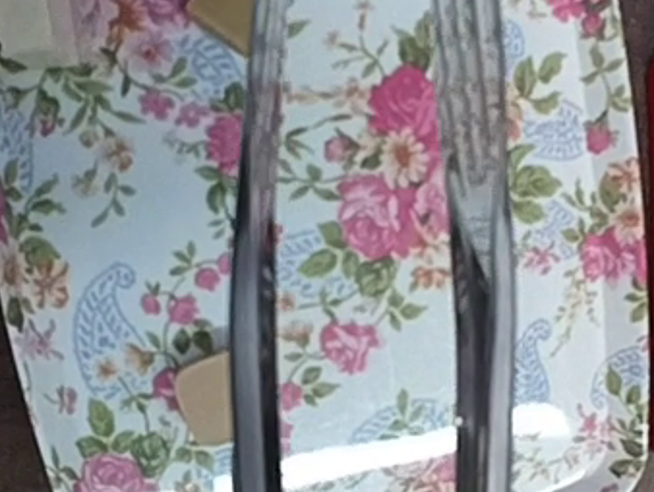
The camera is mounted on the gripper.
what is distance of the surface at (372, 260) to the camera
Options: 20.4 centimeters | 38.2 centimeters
20.4 centimeters

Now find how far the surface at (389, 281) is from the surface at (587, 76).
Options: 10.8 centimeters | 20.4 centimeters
10.8 centimeters

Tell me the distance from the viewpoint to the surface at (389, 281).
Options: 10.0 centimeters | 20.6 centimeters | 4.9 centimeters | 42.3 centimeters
20.6 centimeters

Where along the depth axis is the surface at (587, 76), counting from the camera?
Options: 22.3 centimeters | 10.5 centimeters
22.3 centimeters

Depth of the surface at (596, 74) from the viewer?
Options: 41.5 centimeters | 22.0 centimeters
22.0 centimeters

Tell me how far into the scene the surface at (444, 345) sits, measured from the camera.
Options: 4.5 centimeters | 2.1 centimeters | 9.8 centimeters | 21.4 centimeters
21.4 centimeters

